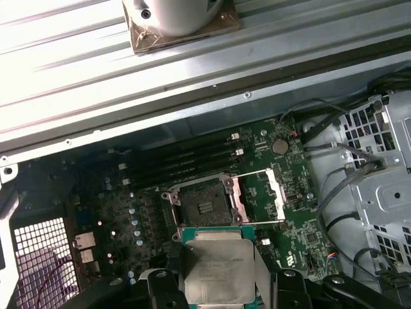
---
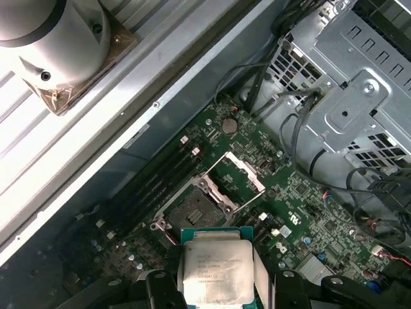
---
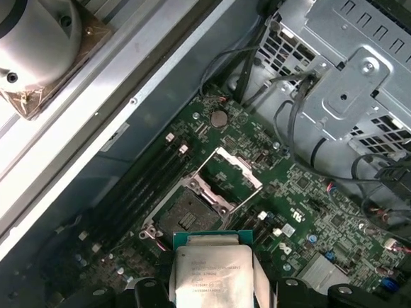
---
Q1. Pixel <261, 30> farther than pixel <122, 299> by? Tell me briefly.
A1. Around 21.3 cm, I think.

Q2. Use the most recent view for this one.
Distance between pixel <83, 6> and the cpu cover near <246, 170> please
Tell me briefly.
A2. About 29.9 cm, straight-line.

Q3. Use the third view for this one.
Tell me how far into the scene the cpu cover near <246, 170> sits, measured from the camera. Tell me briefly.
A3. Somewhere near 32.9 cm.

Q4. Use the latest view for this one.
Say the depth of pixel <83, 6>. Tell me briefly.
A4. About 36.2 cm from the camera.

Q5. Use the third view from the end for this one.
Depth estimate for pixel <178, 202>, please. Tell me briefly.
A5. About 32.9 cm.

